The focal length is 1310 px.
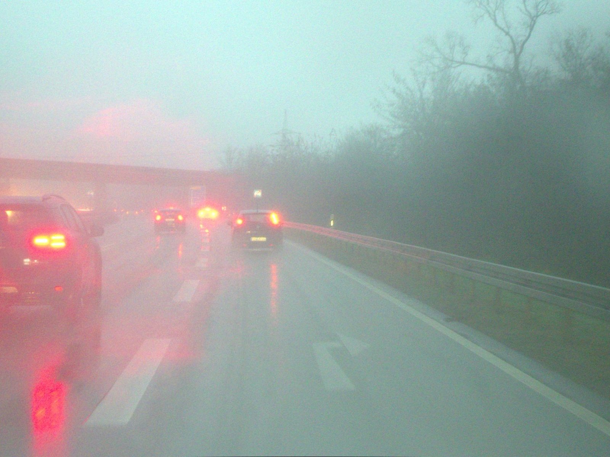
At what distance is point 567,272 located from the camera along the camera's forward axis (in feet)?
132

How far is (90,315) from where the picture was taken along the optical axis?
15.3 meters

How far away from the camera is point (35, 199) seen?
15.3m

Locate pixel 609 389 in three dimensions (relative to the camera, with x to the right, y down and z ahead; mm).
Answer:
(2611, 1373, 11236)

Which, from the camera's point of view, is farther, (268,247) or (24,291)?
(268,247)

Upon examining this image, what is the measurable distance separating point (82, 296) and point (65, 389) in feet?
3.61

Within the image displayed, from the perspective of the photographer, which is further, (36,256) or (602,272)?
(602,272)

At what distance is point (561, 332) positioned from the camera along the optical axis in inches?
643

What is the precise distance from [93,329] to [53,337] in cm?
47

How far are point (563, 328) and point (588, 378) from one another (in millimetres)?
4845

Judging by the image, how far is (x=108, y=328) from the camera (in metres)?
15.4

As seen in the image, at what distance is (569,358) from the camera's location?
13332 mm

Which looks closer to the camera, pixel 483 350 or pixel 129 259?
pixel 483 350

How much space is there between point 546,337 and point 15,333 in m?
6.15

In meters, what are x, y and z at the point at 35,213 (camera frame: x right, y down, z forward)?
(-3.17, -0.18, 15.33)

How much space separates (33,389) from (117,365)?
3.30ft

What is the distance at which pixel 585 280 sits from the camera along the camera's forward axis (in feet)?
127

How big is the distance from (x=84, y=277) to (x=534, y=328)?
5556mm

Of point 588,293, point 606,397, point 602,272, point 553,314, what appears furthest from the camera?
point 602,272

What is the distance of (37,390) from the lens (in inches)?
595

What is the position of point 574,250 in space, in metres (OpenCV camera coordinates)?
(8.81, 0.73, 42.78)

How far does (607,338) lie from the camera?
53.2 ft

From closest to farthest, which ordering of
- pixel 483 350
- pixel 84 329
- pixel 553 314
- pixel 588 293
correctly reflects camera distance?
1. pixel 483 350
2. pixel 84 329
3. pixel 553 314
4. pixel 588 293
